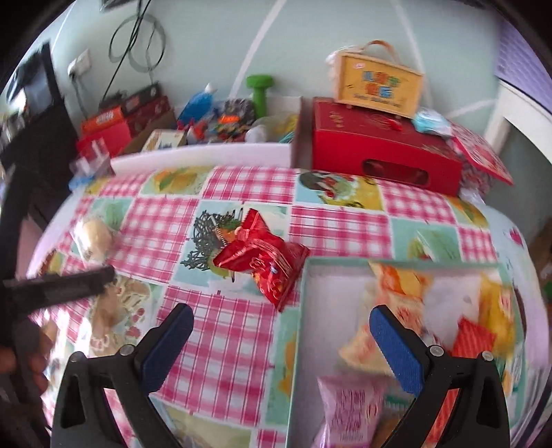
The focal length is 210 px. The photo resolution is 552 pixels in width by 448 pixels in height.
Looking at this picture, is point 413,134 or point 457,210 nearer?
point 457,210

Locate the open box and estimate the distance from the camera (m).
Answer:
(303,309), 0.174 m

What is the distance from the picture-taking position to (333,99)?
1.482 ft

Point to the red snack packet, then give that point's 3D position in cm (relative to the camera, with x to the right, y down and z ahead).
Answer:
[263, 256], at (-1.4, 1.2, 18.3)

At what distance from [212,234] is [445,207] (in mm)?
340

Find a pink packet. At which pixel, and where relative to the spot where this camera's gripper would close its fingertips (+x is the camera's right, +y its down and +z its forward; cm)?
(349, 410), offset (4.8, 8.1, -2.0)

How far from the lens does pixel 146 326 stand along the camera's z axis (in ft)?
0.601

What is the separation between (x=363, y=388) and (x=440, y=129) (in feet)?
1.708

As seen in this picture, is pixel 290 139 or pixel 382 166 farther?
pixel 290 139

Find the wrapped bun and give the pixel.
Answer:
(93, 237)

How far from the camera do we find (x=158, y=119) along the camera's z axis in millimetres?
474

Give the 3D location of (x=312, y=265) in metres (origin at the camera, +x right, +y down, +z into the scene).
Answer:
(0.031, 0.022, 0.201)

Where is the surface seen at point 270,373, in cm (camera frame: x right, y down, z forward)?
(-0.8, 11.5, 16.3)

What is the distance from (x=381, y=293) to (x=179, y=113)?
724 millimetres

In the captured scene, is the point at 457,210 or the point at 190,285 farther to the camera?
the point at 457,210

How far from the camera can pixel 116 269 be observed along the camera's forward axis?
0.222m

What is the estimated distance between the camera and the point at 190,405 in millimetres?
140

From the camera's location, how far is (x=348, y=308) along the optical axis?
0.191 metres

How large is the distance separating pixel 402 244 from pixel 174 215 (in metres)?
0.299

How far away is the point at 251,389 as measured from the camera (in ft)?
0.502

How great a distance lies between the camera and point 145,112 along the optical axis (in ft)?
1.411
